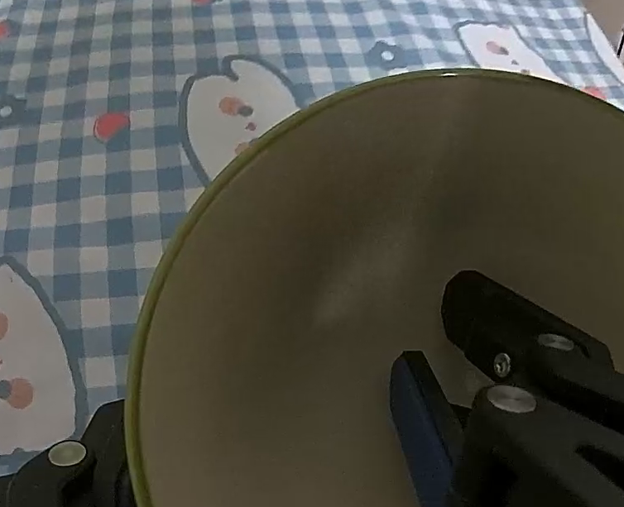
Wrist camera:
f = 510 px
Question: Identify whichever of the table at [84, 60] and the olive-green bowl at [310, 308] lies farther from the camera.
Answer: table

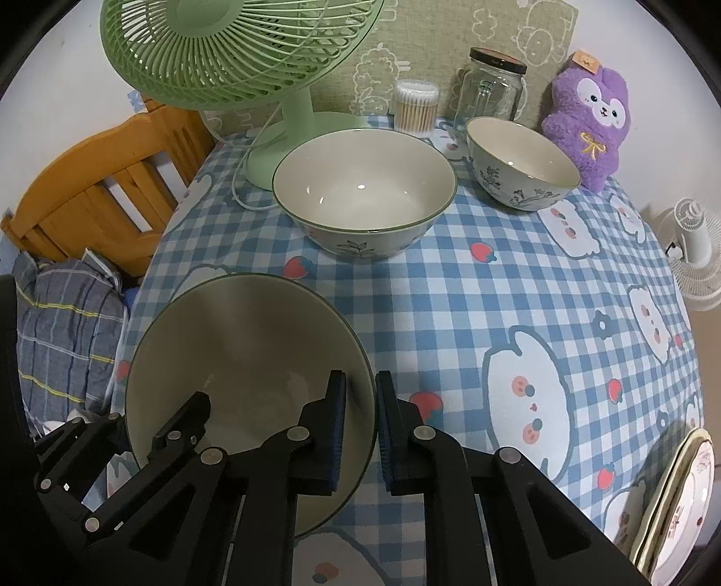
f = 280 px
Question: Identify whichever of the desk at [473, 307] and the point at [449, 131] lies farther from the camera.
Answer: point at [449, 131]

